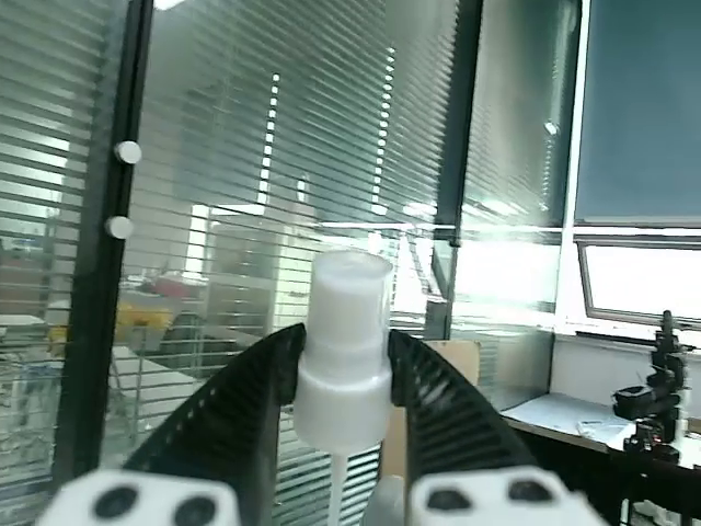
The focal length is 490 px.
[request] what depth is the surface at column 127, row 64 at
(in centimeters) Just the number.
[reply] 64.6
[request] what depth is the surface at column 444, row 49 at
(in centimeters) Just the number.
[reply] 120.1
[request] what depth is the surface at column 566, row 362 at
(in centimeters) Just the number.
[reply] 208.3
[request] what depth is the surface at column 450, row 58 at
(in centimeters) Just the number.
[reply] 123.0
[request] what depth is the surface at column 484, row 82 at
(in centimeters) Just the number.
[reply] 137.3
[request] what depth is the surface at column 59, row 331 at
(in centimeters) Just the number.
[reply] 60.9
